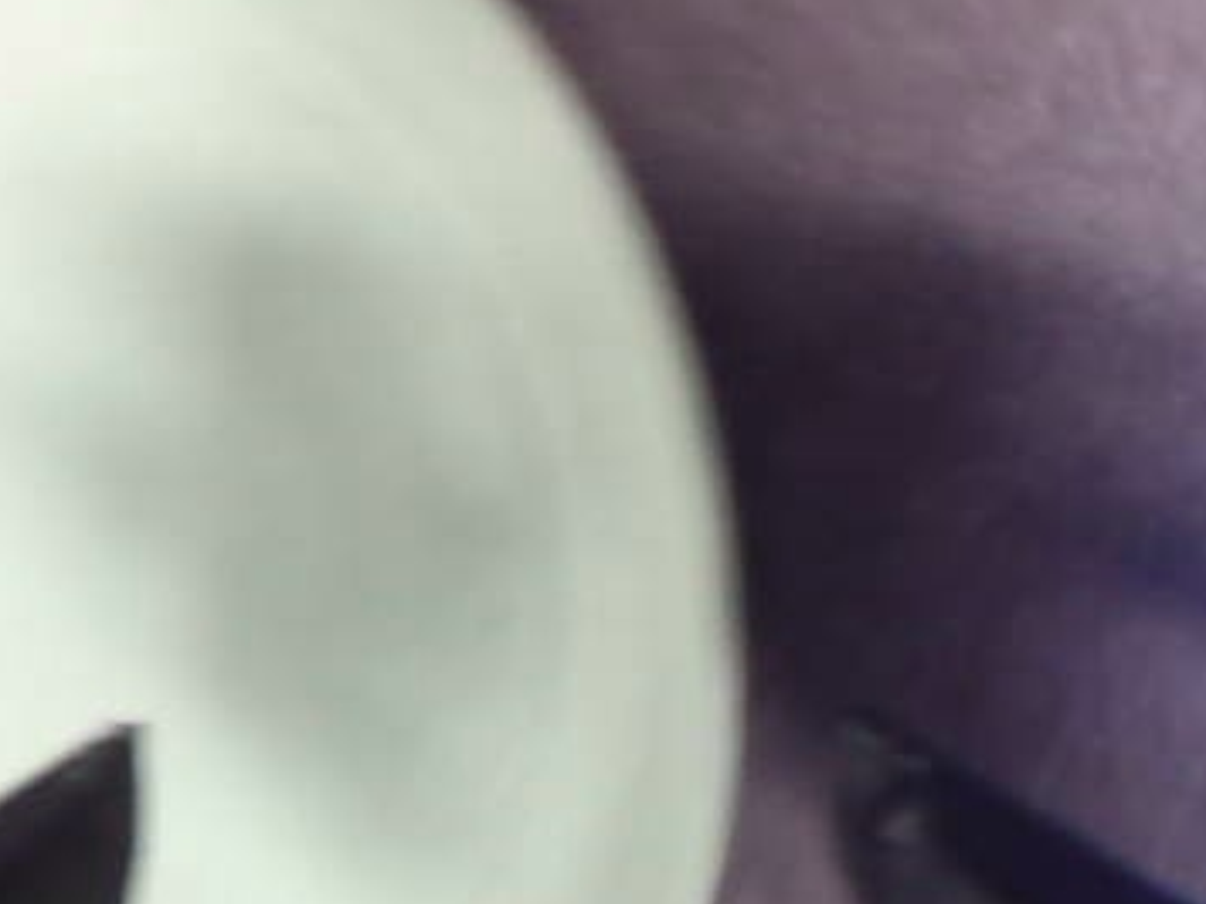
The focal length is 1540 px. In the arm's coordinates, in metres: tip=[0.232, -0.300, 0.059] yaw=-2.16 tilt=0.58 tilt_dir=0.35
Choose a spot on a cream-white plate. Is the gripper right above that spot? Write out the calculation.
Cream-white plate: at (35, 283)
Spot straight below the gripper: (663, 696)
Offset right in the picture ≈ -0.088 m
Offset up in the picture ≈ 0.048 m
Picture right, in the arm's axes = (cos(yaw), sin(yaw)) = (cos(-2.16), sin(-2.16)) = (-0.556, -0.831)
Picture up, in the arm's axes = (-sin(yaw), cos(yaw)) = (0.831, -0.556)
Move = offset right × picture right + offset up × picture up = -0.088 × (-0.556, -0.831) + 0.048 × (0.831, -0.556) = (0.089, 0.046) m
New position = tip + move = (0.232, -0.300) + (0.089, 0.046) = (0.321, -0.254) m
Distance to move = √(0.089² + 0.046²) = 0.100 m
Lined up (within 0.02 m)? 0.100 ≥ 0.02, so no
